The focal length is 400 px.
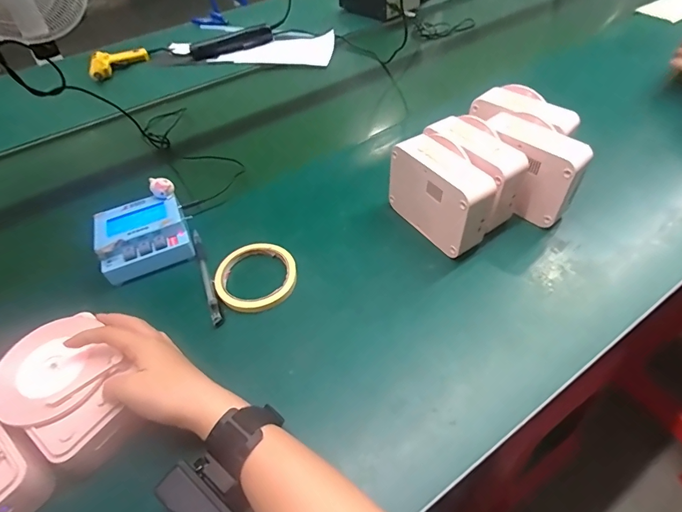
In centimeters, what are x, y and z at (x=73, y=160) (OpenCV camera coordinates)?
(-50.6, -18.0, 76.2)

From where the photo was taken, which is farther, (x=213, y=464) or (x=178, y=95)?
(x=178, y=95)

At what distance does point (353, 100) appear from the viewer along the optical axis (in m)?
0.805

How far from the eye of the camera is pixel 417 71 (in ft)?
3.298

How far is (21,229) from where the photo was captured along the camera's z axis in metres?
0.617

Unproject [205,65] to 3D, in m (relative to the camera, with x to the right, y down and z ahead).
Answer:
(-0.303, -0.424, 0.897)

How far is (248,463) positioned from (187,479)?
0.050 metres

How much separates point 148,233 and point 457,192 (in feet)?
1.163

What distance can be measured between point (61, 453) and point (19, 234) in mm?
455

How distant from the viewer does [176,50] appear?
100.0cm

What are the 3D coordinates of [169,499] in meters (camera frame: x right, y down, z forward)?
(-0.124, 0.176, 0.291)

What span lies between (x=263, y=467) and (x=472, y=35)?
1.074 metres

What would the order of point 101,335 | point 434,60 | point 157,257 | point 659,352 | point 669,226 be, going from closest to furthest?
point 101,335 < point 157,257 < point 669,226 < point 659,352 < point 434,60

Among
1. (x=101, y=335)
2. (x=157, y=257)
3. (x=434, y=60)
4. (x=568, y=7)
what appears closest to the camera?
(x=101, y=335)

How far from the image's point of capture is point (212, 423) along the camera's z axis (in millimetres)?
298

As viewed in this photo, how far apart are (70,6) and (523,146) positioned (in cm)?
115.6

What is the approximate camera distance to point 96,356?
0.362m

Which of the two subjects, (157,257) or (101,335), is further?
(157,257)

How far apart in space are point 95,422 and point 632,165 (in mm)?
982

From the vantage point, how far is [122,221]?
1.641ft

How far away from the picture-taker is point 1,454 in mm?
309

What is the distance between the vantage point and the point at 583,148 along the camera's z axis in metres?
0.436

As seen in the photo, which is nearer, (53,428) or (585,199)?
(53,428)
